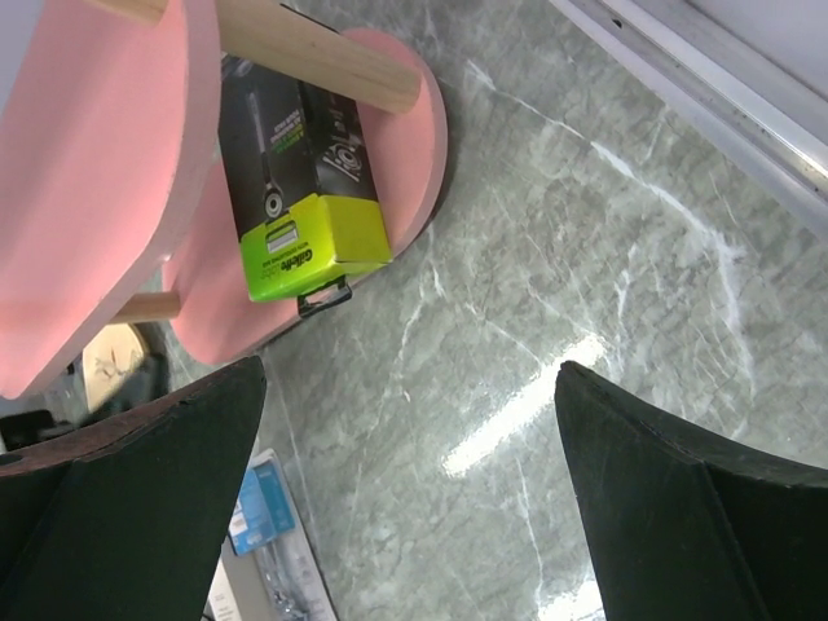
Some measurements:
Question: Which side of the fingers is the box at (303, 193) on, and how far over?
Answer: 7.5 centimetres left

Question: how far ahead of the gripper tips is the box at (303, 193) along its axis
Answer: about 18.7 centimetres

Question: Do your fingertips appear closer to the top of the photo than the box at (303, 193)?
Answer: no

